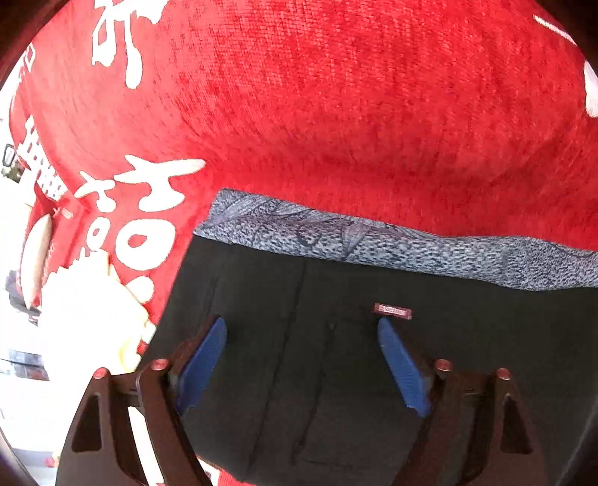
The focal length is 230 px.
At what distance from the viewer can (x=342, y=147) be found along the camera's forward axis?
131 mm

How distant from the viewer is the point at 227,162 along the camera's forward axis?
0.596 feet

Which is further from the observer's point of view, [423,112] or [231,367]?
[231,367]

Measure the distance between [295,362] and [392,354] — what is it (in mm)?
49

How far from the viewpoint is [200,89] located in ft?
0.35

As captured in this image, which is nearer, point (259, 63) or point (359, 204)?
point (259, 63)

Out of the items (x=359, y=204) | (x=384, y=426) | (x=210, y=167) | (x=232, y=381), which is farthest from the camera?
(x=210, y=167)

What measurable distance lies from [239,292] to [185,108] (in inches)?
5.19

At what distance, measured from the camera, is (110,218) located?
0.907 ft

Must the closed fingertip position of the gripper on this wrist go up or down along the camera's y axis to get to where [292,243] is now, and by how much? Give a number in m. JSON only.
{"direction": "up", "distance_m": 0.041}

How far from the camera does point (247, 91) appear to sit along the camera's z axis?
106 millimetres

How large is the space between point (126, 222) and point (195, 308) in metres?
0.22

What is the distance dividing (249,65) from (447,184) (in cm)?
14.2

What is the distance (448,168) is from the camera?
0.381ft

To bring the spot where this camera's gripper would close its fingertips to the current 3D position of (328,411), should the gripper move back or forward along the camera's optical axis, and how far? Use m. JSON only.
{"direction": "back", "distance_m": 0.035}

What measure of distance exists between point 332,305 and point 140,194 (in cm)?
29.6

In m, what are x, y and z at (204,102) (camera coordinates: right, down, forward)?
(-0.063, -0.099, 0.116)

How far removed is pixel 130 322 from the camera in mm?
166

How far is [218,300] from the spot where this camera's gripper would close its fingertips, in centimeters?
5.0

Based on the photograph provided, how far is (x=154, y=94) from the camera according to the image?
11.0cm

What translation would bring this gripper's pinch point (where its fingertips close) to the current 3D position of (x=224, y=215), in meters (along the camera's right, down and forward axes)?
(-0.052, -0.062, 0.021)

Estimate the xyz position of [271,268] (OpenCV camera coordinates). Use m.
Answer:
(-0.017, 0.008, 0.132)

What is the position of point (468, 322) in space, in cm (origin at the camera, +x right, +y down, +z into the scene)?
(9.2, 3.7, 9.8)

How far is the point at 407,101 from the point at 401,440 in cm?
17.2

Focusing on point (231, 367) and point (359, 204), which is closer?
point (231, 367)

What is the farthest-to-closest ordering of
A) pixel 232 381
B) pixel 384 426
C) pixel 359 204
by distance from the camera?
pixel 359 204, pixel 232 381, pixel 384 426

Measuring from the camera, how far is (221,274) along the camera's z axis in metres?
0.14
